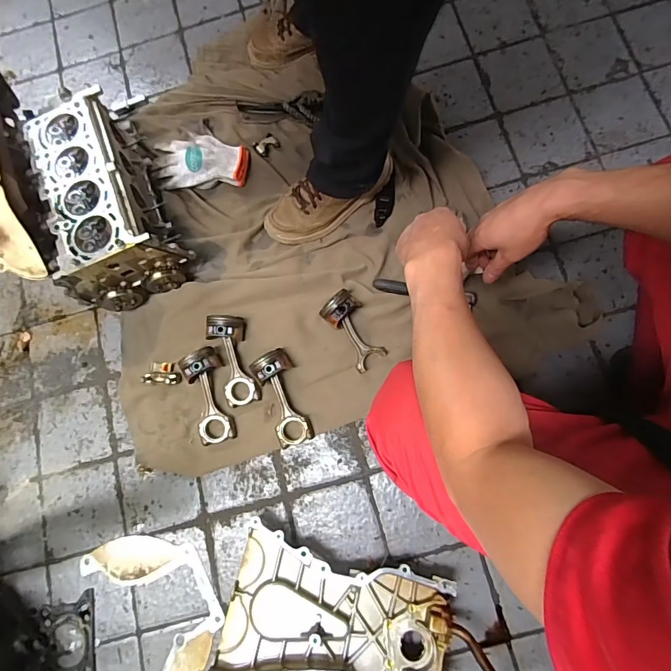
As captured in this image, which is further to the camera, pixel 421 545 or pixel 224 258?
pixel 224 258

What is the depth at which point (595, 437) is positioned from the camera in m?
0.422

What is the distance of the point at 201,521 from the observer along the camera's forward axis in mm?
725

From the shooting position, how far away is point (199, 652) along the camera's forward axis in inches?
26.20

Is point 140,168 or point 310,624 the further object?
point 140,168

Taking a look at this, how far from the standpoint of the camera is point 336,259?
79.9 cm

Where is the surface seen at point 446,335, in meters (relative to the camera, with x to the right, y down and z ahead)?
(0.108, 0.000, 0.392)

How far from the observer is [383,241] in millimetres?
793

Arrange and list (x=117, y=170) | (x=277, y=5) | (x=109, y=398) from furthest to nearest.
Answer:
(x=277, y=5) → (x=109, y=398) → (x=117, y=170)

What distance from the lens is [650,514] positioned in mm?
195

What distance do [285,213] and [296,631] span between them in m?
0.720

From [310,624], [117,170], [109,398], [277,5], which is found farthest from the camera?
[277,5]

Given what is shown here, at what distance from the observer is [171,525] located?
0.725 metres

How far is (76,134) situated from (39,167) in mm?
86

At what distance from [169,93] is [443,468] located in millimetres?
933

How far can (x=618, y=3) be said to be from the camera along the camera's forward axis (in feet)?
2.582

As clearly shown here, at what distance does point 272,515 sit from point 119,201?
23.90 inches

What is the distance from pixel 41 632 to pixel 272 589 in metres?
0.412

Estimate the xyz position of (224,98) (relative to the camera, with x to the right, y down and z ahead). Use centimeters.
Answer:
(-23.9, -51.0, 86.2)

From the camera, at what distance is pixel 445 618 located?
60.4cm

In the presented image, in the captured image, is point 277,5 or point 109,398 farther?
point 277,5

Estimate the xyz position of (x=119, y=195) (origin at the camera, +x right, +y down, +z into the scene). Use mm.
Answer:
(-371, -241, 686)

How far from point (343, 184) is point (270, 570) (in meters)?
0.674
